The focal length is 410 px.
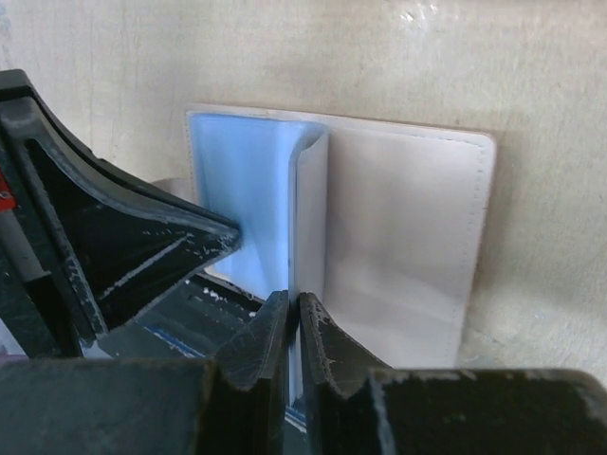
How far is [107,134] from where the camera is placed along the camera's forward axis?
274 mm

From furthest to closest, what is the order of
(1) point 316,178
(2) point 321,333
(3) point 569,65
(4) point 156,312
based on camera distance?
(4) point 156,312 > (1) point 316,178 > (3) point 569,65 > (2) point 321,333

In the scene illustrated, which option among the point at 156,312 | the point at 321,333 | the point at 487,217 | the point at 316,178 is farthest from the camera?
the point at 156,312

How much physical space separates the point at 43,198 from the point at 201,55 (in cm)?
11.2

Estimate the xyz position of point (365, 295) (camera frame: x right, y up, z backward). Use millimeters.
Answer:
(29, -32, -195)

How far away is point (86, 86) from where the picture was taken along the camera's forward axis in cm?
27.0

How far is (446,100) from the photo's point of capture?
146 mm

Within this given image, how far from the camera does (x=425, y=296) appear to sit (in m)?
0.177

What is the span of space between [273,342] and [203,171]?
146 mm

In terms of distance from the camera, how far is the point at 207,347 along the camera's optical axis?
0.288m

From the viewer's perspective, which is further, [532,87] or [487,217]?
[487,217]

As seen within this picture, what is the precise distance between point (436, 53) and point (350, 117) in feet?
0.134

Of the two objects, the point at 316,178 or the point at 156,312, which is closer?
the point at 316,178

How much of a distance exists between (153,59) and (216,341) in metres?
0.180

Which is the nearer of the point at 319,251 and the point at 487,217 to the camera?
the point at 487,217

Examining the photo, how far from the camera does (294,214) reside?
16.4cm

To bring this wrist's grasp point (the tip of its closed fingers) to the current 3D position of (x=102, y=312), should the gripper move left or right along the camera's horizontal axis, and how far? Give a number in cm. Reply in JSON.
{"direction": "left", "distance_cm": 8.0}

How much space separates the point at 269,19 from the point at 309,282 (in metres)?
0.114

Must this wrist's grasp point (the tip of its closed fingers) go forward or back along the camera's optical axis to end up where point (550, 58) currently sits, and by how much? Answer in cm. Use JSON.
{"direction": "back", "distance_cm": 2.3}

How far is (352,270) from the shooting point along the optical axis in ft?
0.640

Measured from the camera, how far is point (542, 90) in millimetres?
129

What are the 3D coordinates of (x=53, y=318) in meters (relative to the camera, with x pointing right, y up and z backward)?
(-0.092, -0.034, -0.149)

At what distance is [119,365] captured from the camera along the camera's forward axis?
0.109ft

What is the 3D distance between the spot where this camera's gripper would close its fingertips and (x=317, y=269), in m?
0.040

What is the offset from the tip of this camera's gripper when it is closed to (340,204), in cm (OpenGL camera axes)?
(2.0, 3.9, -3.8)

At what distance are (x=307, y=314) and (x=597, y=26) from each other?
115mm

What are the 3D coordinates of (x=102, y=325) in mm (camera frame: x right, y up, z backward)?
(-83, -41, -168)
